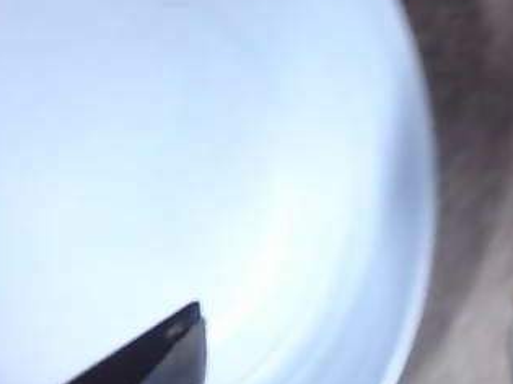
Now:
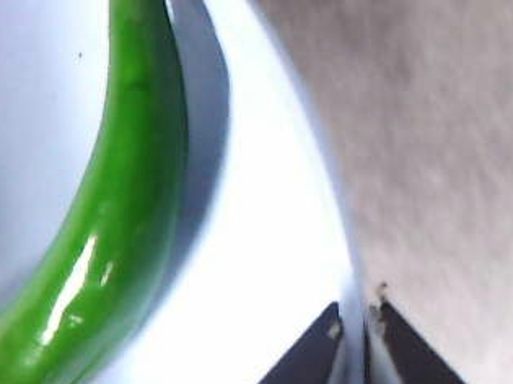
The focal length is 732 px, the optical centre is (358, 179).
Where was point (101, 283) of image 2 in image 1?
out of view
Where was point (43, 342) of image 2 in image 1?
out of view
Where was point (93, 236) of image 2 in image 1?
out of view
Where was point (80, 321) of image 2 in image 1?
out of view
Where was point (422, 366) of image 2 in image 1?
on the gripper
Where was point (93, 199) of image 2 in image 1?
out of view
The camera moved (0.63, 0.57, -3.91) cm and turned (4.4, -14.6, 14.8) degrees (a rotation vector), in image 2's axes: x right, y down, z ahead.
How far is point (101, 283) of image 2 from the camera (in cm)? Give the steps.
Match in image 1: out of view, so can't triangulate
Estimated depth ≈ 15.1 cm
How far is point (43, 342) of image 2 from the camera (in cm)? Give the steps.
Match in image 1: out of view, so can't triangulate
Estimated depth ≈ 15.6 cm
